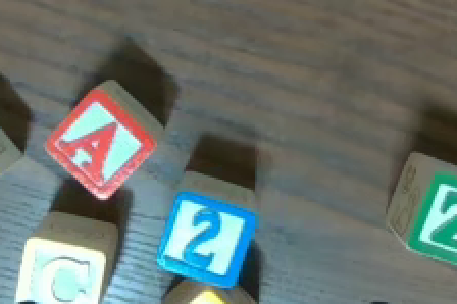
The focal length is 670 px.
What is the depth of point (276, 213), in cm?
26.1
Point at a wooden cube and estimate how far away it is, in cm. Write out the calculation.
Position in the image: (70, 251)
Edges: (24, 260), (106, 277)
Apparent size = √((106 - 24)² + (277 - 260)²) = 84 px
Real size ≈ 3.0 cm
Depth = focal length × real size / apparent size = 670 × 3.0 / 84 = 23.9 cm
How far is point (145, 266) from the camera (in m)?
0.267
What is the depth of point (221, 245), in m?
0.233
